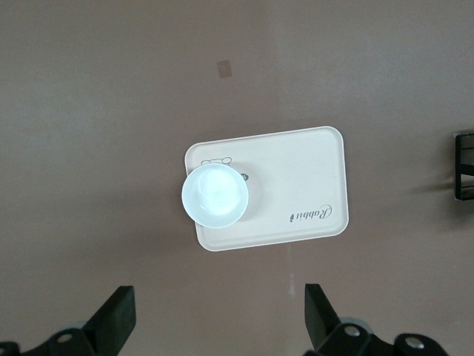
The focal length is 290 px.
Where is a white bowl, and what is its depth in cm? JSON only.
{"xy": [215, 195], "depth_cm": 55.5}
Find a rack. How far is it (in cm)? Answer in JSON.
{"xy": [463, 165], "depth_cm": 55.0}
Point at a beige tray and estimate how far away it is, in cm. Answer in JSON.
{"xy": [296, 170], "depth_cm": 56.5}
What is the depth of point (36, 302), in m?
0.608
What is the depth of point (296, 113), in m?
0.547
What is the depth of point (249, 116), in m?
0.548
